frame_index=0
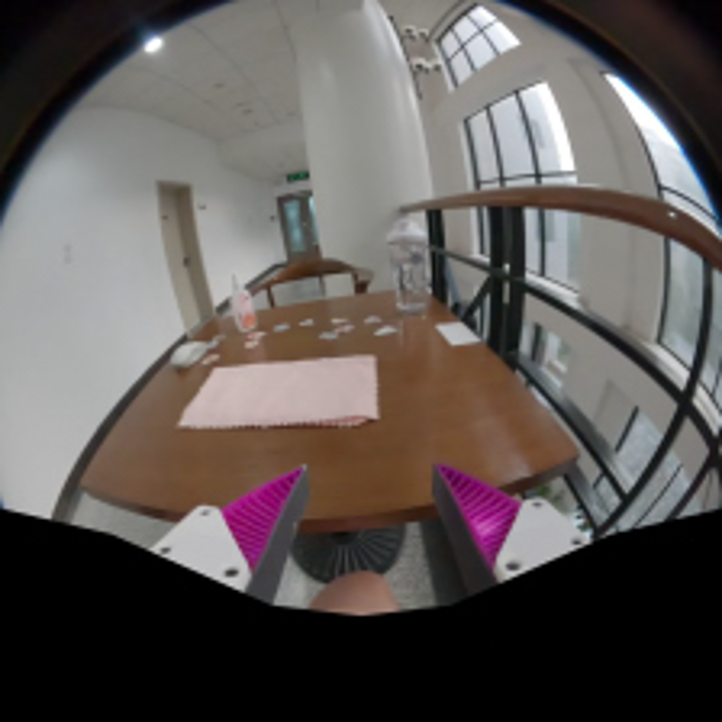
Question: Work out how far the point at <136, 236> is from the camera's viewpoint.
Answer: Roughly 191 cm.

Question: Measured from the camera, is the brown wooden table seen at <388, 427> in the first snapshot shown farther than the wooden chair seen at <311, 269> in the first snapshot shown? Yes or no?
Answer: No.

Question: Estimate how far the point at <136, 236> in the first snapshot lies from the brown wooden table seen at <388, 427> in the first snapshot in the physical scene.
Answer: Roughly 309 cm.

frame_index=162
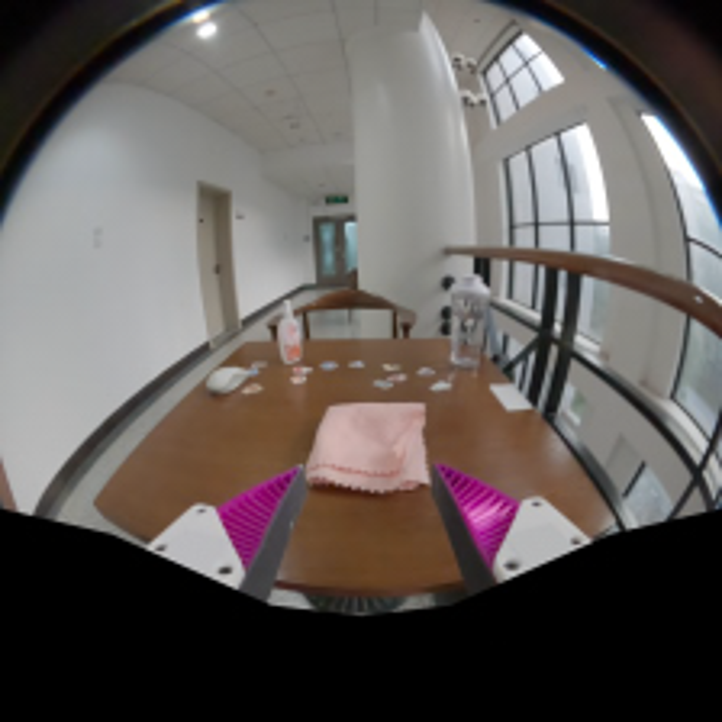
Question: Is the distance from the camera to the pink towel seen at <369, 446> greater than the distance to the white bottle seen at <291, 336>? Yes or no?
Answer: No.

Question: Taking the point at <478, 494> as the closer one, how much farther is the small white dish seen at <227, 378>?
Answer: Roughly 42 cm.

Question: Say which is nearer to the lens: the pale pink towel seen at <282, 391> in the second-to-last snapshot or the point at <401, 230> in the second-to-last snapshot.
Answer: The pale pink towel seen at <282, 391> in the second-to-last snapshot.

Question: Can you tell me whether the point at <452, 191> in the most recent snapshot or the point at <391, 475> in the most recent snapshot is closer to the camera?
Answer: The point at <391, 475> in the most recent snapshot.

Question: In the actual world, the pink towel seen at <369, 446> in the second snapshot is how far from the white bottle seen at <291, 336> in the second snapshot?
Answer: Roughly 37 cm.

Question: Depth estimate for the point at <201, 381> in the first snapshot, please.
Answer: Roughly 47 cm.

